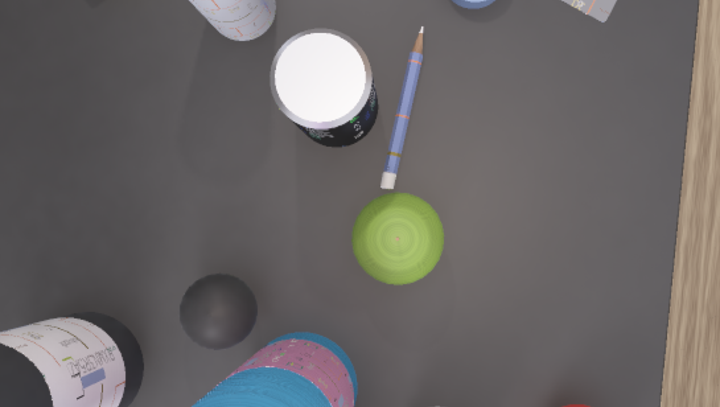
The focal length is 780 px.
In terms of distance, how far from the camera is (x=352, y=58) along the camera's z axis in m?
0.503

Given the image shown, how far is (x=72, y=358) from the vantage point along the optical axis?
1.698 feet

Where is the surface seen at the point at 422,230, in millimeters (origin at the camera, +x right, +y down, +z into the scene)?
(45, 19, 558)

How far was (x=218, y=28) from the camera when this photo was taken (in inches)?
23.65

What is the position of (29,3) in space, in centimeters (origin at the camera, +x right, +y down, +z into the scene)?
(-26.0, -15.9, 64.3)

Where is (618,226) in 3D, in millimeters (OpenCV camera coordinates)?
(208, 19, 609)

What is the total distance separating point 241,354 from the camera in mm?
624

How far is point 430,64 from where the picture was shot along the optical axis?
622 millimetres

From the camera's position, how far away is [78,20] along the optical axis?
640 mm

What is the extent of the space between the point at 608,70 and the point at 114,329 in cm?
43.5

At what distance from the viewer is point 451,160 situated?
61.9 cm

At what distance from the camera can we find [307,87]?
504 millimetres

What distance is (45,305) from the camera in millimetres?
634
